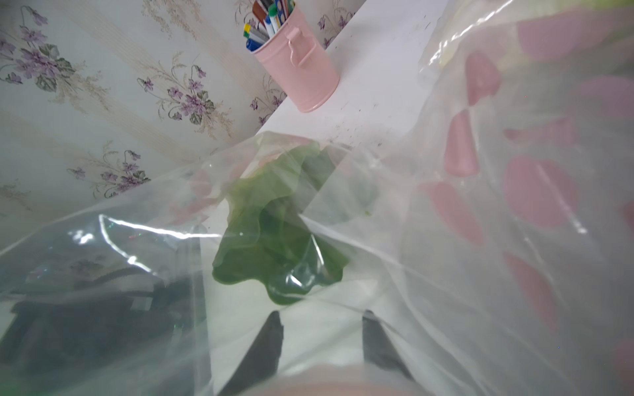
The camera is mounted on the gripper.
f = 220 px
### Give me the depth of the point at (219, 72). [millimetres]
The camera is 458mm from the point at (219, 72).

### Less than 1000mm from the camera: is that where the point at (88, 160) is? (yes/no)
yes

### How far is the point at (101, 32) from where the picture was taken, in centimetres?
The depth is 36cm.

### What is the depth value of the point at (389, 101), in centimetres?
28cm.

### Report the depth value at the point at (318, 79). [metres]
I'd say 0.35m.

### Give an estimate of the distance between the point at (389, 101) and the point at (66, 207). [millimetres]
Just about 630mm.

